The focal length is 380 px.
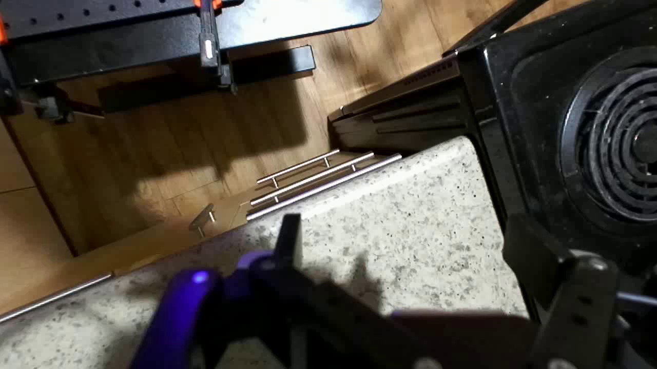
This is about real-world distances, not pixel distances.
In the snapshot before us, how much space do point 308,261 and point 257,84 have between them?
3.227ft

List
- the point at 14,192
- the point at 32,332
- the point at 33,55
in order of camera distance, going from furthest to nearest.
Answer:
the point at 14,192
the point at 33,55
the point at 32,332

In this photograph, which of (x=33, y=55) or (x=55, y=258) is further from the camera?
(x=55, y=258)

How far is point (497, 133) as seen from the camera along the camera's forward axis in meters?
0.373

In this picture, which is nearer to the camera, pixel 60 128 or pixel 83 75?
pixel 83 75

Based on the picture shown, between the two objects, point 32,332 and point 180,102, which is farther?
point 180,102

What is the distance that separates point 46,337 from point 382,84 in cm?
118.4

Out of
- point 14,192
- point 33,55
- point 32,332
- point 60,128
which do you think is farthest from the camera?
point 60,128

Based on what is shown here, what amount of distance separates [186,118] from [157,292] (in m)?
0.965

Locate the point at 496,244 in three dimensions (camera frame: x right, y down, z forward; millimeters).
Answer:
(183, 66, 419)

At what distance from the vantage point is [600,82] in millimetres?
371

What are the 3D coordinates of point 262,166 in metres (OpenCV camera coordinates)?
(-0.235, -0.064, 1.276)

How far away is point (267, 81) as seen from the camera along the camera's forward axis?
4.119 feet

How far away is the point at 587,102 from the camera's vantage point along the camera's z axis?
1.217 feet

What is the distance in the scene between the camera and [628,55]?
0.372m

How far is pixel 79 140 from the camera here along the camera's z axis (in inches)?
46.03

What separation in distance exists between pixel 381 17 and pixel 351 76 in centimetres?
22.5

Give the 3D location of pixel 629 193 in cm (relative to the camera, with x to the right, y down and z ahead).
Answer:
(30.4, 0.9, 38.4)

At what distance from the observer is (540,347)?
74mm

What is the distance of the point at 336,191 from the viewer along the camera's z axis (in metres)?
0.389

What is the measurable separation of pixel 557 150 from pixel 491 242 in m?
0.117

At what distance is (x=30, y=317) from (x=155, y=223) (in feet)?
3.056

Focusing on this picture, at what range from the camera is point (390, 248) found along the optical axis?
15.70 inches
